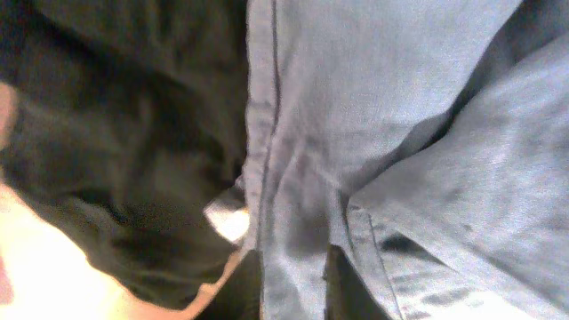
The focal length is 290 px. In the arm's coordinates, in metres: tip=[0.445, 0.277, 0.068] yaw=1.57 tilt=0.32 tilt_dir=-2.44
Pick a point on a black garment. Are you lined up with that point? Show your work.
Black garment: pixel (125, 69)
Spot straight below the gripper: (285, 254)
Error right in the image ≈ -0.083 m
Error up in the image ≈ 0.068 m
Image right, in the arm's axes = (cos(yaw), sin(yaw)) = (cos(1.57), sin(1.57)) = (0.001, 1.000)
Image up, in the arm's axes = (-sin(yaw), cos(yaw)) = (-1.000, 0.001)
Move = error right × image right + error up × image up = -0.083 × (0.001, 1.000) + 0.068 × (-1.000, 0.001) = (-0.068, -0.083) m
Target = tip + move = (0.445, 0.277) + (-0.068, -0.083) = (0.377, 0.194) m
Distance to move = √((-0.068)² + (-0.083)²) = 0.107 m
Lined up (within 0.02 m)? 0.107 ≥ 0.02, so no
